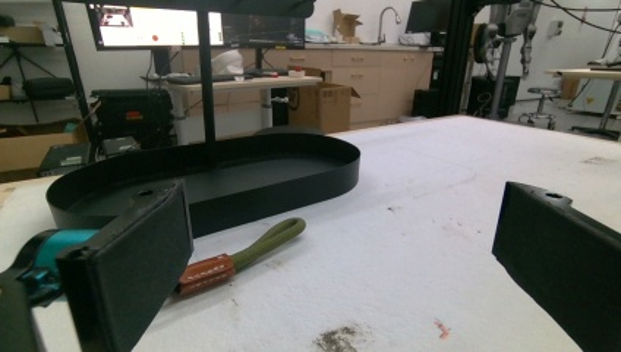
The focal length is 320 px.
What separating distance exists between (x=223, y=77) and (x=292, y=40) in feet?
1.625

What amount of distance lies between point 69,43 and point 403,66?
2646mm

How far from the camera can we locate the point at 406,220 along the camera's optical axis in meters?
0.274

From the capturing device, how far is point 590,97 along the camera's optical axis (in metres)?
2.962

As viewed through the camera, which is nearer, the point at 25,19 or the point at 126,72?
the point at 25,19

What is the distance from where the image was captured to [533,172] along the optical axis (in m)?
0.402

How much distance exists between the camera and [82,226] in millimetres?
221

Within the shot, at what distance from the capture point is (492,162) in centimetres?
43.7

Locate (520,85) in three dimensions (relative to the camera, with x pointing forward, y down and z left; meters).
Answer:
(3.517, -0.999, -2.368)

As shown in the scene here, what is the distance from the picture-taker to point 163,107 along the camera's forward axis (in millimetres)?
2233

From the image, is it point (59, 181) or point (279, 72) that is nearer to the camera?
point (59, 181)

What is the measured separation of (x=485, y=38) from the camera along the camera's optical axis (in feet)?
8.628

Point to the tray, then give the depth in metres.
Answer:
[322, 176], 0.297 metres

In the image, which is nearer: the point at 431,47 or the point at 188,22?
the point at 188,22

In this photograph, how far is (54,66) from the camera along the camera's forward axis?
2.359m

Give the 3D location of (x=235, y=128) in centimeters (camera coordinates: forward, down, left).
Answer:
(211.6, -31.2, 49.3)

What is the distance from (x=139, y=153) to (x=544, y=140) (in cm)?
64.7

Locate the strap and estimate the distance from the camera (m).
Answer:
[242, 255], 0.204 m

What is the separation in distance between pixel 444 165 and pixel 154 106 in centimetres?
224.5
